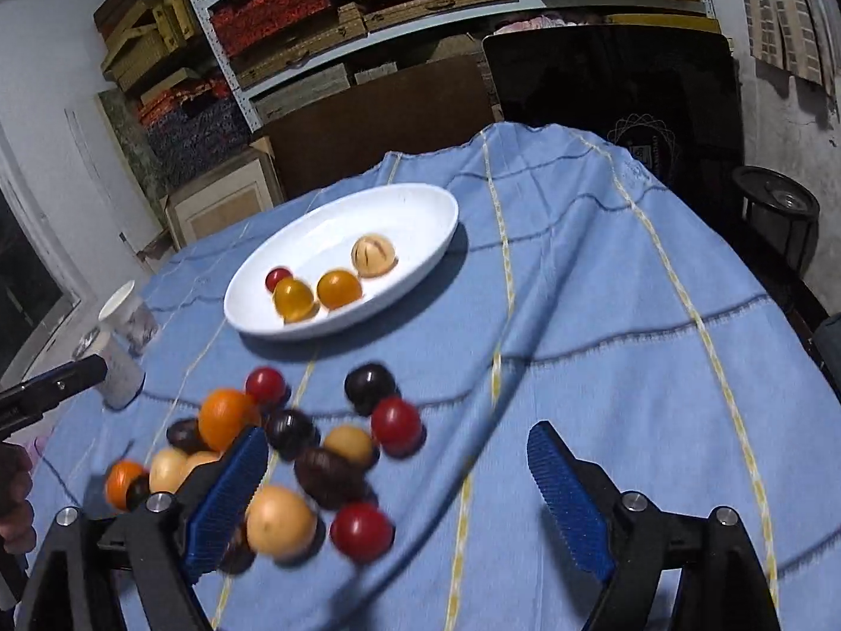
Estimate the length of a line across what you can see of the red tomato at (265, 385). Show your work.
True span ≈ 3.1 cm
Edge pixels: (252, 370), (281, 402)
Span in pixels = √((281 − 252)² + (402 − 370)²) = 43 px
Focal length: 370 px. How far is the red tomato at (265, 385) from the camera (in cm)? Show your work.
Distance from the camera = focal length × true span / span in pixels = 370 × 3.1 / 43 = 26.7 cm
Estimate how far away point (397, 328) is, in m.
0.284
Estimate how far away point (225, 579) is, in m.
0.165
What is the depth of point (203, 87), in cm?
136.1
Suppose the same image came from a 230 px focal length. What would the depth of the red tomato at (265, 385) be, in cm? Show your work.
Distance from the camera = focal length × true span / span in pixels = 230 × 3.1 / 43 = 16.6 cm
